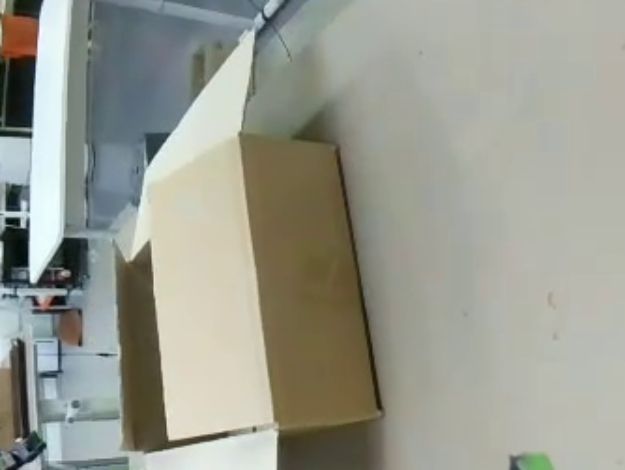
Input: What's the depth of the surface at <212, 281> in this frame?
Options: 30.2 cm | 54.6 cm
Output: 54.6 cm
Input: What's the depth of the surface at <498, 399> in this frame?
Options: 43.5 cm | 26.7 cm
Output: 43.5 cm
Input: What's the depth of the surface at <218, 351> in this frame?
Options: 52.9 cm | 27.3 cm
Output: 52.9 cm
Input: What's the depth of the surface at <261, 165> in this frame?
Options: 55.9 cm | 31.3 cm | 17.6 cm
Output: 55.9 cm
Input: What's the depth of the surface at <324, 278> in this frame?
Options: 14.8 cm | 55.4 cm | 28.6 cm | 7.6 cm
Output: 55.4 cm
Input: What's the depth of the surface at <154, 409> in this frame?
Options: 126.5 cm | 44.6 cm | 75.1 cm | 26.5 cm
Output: 75.1 cm
